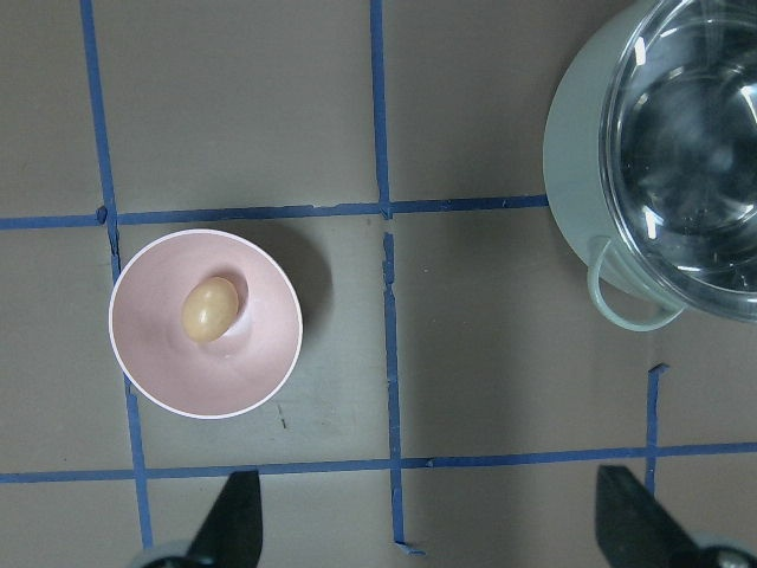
If this picture were rotated 180 degrees, would the egg at (x=211, y=304) end up to the left or right of the lid?
Answer:
right
Which side of the photo is the lid on, right or left?
Answer:
right
If this image were split down the middle into two tiles, which tile would hold the pink bowl at (x=221, y=378), left or right?
Answer:
left
If an object at the centre and the egg at (x=211, y=304) were listed from left to right, would the egg at (x=211, y=304) be listed before or after the centre object?
Answer:
before
